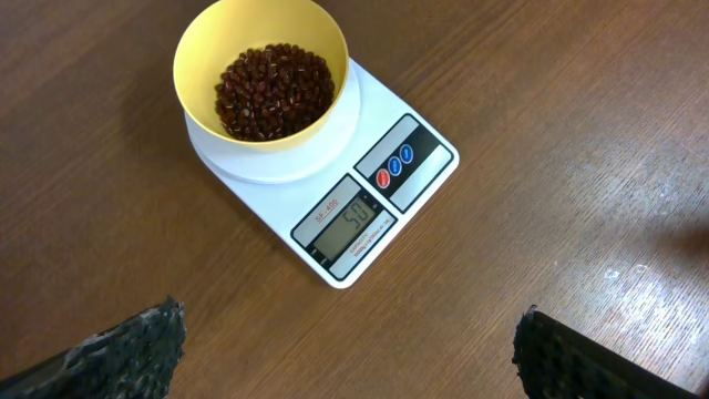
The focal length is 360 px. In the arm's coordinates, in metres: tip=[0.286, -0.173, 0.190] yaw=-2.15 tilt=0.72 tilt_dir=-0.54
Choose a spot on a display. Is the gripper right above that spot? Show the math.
Display: at (356, 216)
Going straight down, the gripper lands at: (359, 307)
Error right in the image: about -0.004 m
Error up in the image: about 0.069 m
Image right, in the arm's axes = (cos(yaw), sin(yaw)) = (cos(-2.15), sin(-2.15)) = (-0.547, -0.837)
Image up, in the arm's axes = (-sin(yaw), cos(yaw)) = (0.837, -0.547)
Move = error right * image right + error up * image up = -0.004 * (-0.547, -0.837) + 0.069 * (0.837, -0.547) = (0.060, -0.034) m
Goal = tip + move = (0.286, -0.173) + (0.060, -0.034) = (0.346, -0.207) m
Length of the move = sqrt(0.060^2 + (-0.034)^2) = 0.069 m
Lined up (within 0.02 m)? 0.069 >= 0.02, so no
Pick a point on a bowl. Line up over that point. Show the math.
Bowl: at (239, 26)
Going straight down, the gripper lands at: (359, 307)
Error right in the image: about -0.093 m
Error up in the image: about 0.207 m
Image right, in the arm's axes = (cos(yaw), sin(yaw)) = (cos(-2.15), sin(-2.15)) = (-0.547, -0.837)
Image up, in the arm's axes = (-sin(yaw), cos(yaw)) = (0.837, -0.547)
Move = error right * image right + error up * image up = -0.093 * (-0.547, -0.837) + 0.207 * (0.837, -0.547) = (0.224, -0.035) m
Goal = tip + move = (0.286, -0.173) + (0.224, -0.035) = (0.510, -0.208) m
Length of the move = sqrt(0.224^2 + (-0.035)^2) = 0.227 m
Lined up to begin with (within 0.02 m)? 0.227 >= 0.02, so no
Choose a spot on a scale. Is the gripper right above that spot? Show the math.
Scale: at (336, 192)
Going straight down, the gripper lands at: (359, 307)
Error right in the image: about -0.020 m
Error up in the image: about 0.089 m
Image right, in the arm's axes = (cos(yaw), sin(yaw)) = (cos(-2.15), sin(-2.15)) = (-0.547, -0.837)
Image up, in the arm's axes = (-sin(yaw), cos(yaw)) = (0.837, -0.547)
Move = error right * image right + error up * image up = -0.020 * (-0.547, -0.837) + 0.089 * (0.837, -0.547) = (0.085, -0.032) m
Goal = tip + move = (0.286, -0.173) + (0.085, -0.032) = (0.371, -0.205) m
Length of the move = sqrt(0.085^2 + (-0.032)^2) = 0.091 m
Lined up (within 0.02 m)? 0.091 >= 0.02, so no
